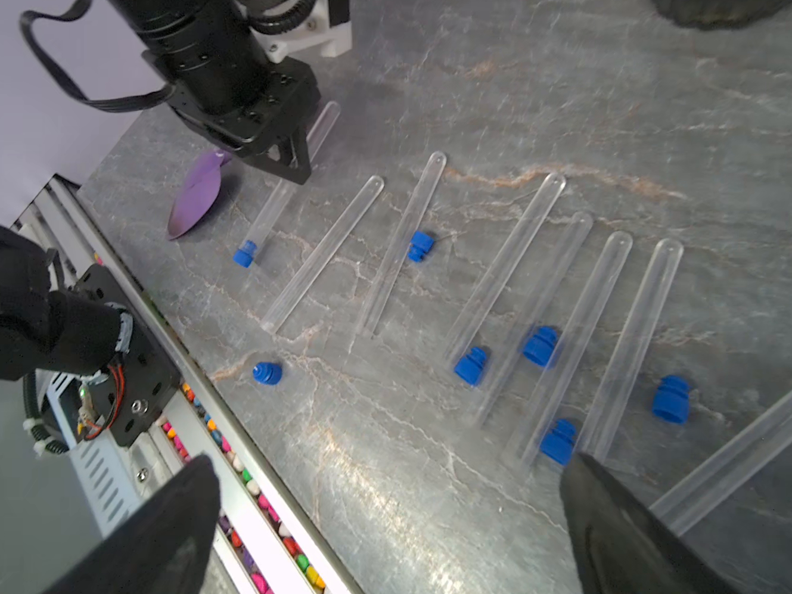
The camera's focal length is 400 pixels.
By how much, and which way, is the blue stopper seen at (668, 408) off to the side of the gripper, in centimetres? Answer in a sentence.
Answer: The off-center distance of the blue stopper seen at (668, 408) from the gripper centerline is 14.5 centimetres right.
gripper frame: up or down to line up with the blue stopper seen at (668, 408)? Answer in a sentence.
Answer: In the gripper's own frame, pointing straight at the blue stopper seen at (668, 408) requires the gripper to move down.
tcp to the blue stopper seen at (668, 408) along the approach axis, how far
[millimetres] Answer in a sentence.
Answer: Counting only the direction the gripper points, the blue stopper seen at (668, 408) is ahead of the jaw tips by 92 millimetres.
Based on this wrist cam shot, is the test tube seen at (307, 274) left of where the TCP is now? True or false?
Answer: True.
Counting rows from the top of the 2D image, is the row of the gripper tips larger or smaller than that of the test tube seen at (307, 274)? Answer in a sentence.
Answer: The row number is larger for the gripper tips.
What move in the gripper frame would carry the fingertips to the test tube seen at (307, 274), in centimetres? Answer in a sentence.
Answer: The hand-frame displacement from the fingertips to the test tube seen at (307, 274) is 7.0 centimetres left, 7.8 centimetres down and 23.2 centimetres forward.
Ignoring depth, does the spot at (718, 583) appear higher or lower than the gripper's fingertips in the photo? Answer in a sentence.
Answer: The spot at (718, 583) is lower in the photo.
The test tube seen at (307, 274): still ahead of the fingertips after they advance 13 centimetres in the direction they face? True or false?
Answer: True.
